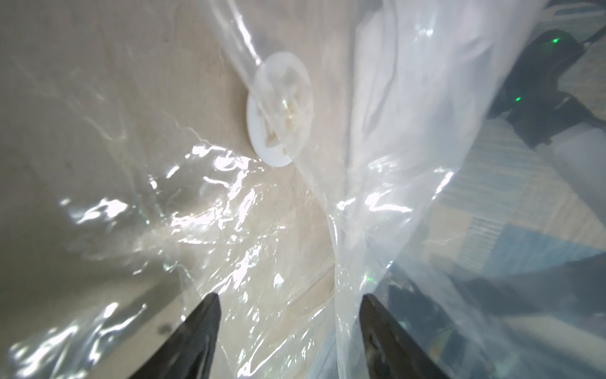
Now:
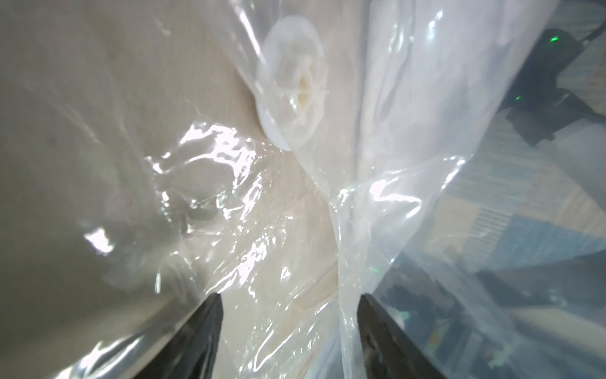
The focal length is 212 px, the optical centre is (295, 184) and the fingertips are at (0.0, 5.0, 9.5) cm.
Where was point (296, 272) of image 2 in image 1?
[288, 279]
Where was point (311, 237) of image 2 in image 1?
[302, 245]
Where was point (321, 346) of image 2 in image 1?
[316, 353]
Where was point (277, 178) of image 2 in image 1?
[268, 191]
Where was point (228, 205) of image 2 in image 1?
[222, 216]
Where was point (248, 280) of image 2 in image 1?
[242, 286]
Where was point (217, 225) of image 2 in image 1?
[213, 235]
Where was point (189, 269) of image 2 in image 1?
[186, 276]
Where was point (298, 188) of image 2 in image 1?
[288, 200]
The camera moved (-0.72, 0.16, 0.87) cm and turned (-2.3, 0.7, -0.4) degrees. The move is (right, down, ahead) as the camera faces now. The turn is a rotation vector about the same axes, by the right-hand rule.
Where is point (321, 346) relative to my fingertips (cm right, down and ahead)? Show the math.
In image 1: (316, 353)
Lens distortion: small
With the camera's turn undone = (316, 353) rotated by (2.3, -0.7, 0.4) degrees = (312, 339)
Shift in x = 312 − 321 = -9 px, too small to triangulate
Depth ≈ 27.2 cm
Right of the camera ≈ 3.4 cm
Down from the camera ≈ 19.5 cm
From the fingertips = (right, down, depth) − fingertips = (3.4, 19.5, 27.2) − (0.0, 5.0, 9.5) = (3.4, 14.5, 17.7) cm
Between the fingers? no
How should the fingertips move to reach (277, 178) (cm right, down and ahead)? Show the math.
In image 1: (268, 191)
Lens distortion: small, but non-square pixels can throw off triangulation
Depth ≈ 11.6 cm
Right of the camera = (x − centre x) × depth / focal length = (277 − 295) × 11.6 / 212 = -1.0 cm
Down from the camera = (y − centre y) × depth / focal length = (178 − 184) × 11.6 / 212 = -0.3 cm
From the fingertips = (right, down, depth) − fingertips = (-1.0, -0.3, 11.6) − (0.0, 5.0, 9.5) = (-1.0, -5.3, 2.1) cm
Between the fingers? no
